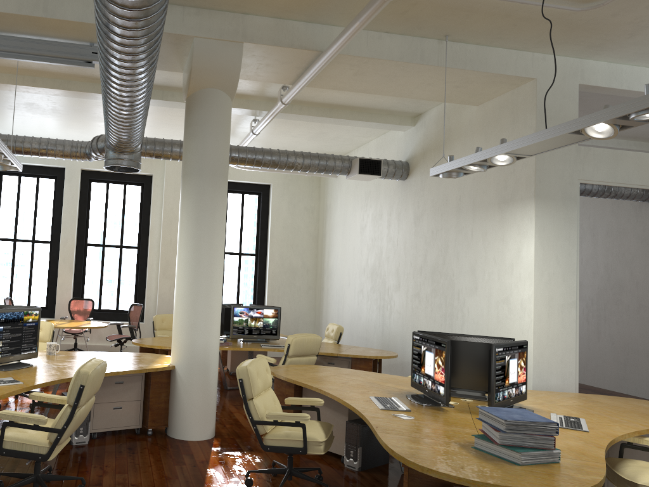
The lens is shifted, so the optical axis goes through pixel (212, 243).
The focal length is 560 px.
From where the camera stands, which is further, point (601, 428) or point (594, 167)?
point (594, 167)

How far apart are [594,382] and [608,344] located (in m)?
0.82

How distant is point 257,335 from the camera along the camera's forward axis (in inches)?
343

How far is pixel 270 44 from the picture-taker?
19.3ft

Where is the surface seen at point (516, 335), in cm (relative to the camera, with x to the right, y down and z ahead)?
(349, 105, 644)

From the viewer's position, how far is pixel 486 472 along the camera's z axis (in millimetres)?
2928

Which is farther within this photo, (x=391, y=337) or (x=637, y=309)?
(x=637, y=309)

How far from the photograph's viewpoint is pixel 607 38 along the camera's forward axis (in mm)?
5975

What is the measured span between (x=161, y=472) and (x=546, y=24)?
5.75 metres

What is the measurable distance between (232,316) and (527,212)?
422 cm

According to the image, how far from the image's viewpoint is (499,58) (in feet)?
20.7

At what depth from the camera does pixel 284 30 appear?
5.91 m

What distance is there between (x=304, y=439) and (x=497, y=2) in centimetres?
442

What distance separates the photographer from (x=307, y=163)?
8.83 meters

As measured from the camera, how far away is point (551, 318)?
246 inches

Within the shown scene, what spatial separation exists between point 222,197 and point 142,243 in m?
6.78

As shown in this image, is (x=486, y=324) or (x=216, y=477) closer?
(x=216, y=477)

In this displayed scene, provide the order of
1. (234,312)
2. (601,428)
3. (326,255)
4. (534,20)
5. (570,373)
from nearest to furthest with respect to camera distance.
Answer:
(601,428)
(534,20)
(570,373)
(234,312)
(326,255)

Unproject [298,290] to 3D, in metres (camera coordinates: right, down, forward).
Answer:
(1.98, 1.09, 12.95)

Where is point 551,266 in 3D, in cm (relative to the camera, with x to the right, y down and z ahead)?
(379, 26, 628)

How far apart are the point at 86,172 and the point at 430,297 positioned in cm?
771

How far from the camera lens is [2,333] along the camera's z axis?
5191 mm

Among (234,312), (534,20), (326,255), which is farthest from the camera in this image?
(326,255)
